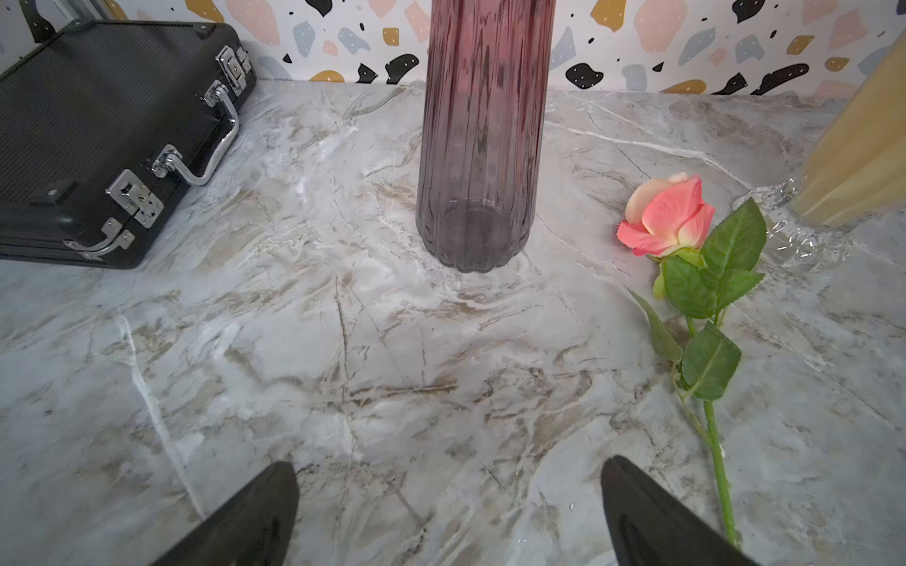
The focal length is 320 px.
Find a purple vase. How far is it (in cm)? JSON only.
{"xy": [489, 48], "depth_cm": 16.0}
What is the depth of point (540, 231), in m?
0.304
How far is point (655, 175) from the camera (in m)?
0.339
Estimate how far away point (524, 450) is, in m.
0.215
